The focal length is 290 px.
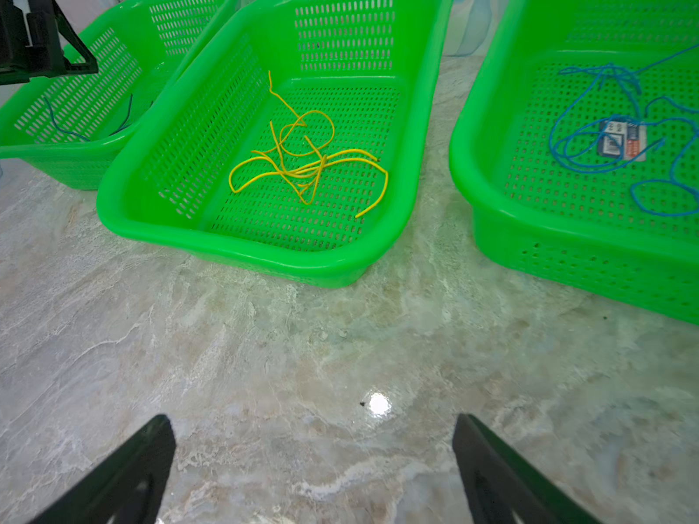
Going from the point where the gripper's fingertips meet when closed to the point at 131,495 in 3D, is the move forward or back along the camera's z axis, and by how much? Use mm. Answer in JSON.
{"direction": "back", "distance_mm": 26}

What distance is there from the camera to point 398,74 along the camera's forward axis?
405mm

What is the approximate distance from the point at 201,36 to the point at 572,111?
0.449 metres

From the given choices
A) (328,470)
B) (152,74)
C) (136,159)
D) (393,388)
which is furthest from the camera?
(152,74)

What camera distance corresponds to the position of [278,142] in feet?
1.259

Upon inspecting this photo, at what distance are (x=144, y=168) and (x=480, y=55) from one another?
47.2 cm

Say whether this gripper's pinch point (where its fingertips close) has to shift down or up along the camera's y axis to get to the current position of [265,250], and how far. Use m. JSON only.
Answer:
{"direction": "up", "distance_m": 0.058}

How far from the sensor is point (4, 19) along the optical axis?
0.698 ft

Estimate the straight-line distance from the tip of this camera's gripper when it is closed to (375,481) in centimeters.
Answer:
14.4

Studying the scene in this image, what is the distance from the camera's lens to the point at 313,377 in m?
0.240

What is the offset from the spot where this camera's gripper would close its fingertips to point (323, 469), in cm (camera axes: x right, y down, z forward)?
(-1.0, 8.8, 11.4)

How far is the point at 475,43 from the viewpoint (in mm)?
445

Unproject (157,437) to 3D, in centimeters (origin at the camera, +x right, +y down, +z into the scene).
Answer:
(-5.7, 4.8, 8.0)

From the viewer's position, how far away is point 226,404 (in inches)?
9.20

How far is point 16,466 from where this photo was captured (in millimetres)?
219

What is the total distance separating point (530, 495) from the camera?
67 mm

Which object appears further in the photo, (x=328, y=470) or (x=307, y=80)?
(x=307, y=80)

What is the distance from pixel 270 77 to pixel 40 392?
44.8cm

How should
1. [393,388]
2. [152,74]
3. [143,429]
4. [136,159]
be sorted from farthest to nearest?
[152,74], [136,159], [393,388], [143,429]

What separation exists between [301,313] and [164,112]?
0.237 m

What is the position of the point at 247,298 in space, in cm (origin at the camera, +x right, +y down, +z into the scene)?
(-10.2, 3.3, 28.0)

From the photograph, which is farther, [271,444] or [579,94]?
[579,94]

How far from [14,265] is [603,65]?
759 mm

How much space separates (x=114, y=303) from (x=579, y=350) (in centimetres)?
42.6

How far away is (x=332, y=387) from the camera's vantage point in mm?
235

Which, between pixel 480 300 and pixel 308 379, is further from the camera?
pixel 480 300

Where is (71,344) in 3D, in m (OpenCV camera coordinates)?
(-0.286, 0.079, 0.271)
